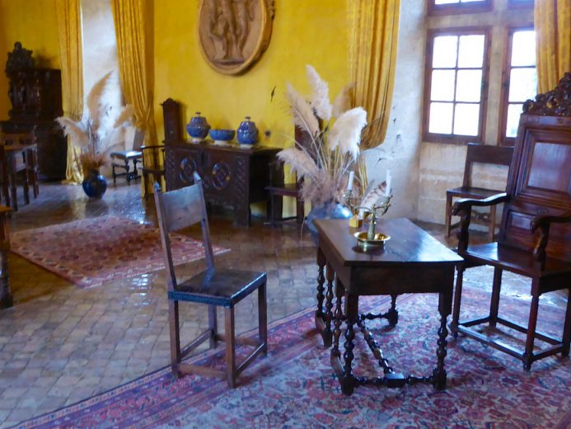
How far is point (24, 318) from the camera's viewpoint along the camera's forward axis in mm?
3675

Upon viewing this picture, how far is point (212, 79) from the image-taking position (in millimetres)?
6961

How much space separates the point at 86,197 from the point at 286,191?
335 cm

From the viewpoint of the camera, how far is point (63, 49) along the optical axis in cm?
901

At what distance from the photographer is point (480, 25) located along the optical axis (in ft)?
18.7

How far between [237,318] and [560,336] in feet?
6.44

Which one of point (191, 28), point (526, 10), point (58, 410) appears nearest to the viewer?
point (58, 410)

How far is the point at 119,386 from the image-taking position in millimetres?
2800

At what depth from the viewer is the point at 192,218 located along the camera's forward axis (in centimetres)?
298

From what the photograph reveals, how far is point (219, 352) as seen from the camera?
10.3 ft

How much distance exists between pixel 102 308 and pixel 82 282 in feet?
1.92

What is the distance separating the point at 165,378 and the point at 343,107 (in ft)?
11.2

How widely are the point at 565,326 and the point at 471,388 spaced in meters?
0.73

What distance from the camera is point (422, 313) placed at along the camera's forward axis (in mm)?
3783

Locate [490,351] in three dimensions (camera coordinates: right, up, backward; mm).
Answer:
(1150, -769, -3227)

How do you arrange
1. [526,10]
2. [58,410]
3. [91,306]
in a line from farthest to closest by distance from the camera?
[526,10]
[91,306]
[58,410]

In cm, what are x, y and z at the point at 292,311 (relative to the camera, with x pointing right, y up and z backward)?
(4, -64, -377)

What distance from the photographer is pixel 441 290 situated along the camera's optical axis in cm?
264

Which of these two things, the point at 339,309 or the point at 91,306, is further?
the point at 91,306

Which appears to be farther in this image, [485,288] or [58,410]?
[485,288]

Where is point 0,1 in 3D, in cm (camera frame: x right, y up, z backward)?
(-520, 389, -1045)

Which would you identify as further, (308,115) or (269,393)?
(308,115)

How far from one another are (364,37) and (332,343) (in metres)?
3.22
